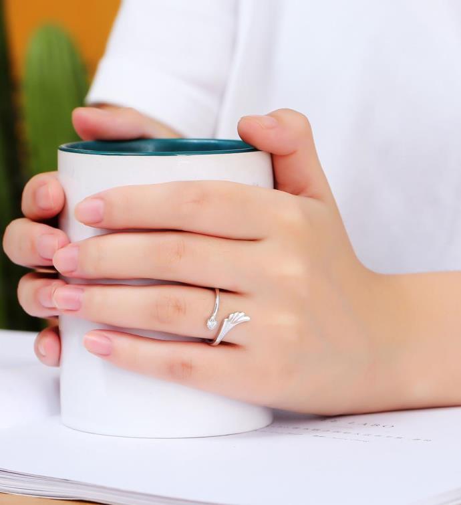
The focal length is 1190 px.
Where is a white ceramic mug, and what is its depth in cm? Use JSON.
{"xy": [100, 378], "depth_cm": 44.5}
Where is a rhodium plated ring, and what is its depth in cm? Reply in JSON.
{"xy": [229, 326], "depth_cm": 43.4}
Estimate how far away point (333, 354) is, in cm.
45.4
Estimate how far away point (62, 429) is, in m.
0.46
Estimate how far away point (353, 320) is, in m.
0.46
